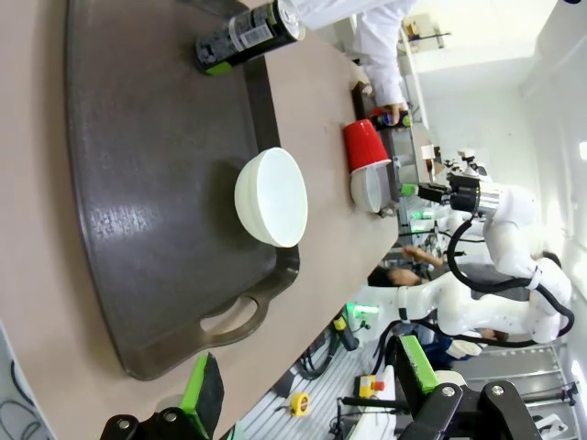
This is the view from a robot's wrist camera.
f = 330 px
The surface at <125, 76> has a depth from the camera of 24.7 centimeters.
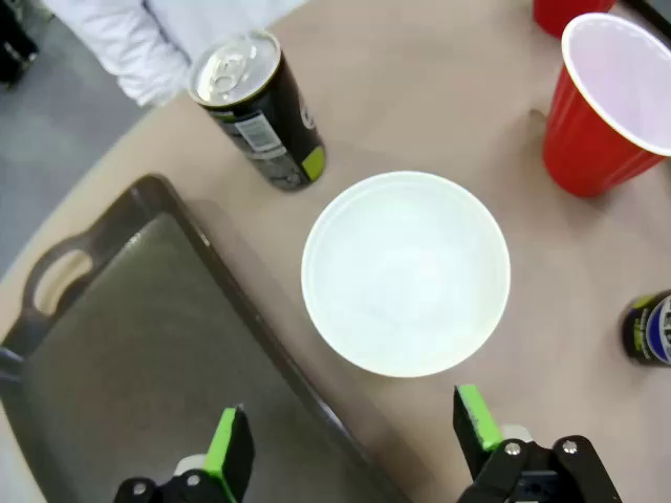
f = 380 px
The surface at <438, 46> has a depth from the camera of 28.5 centimeters.
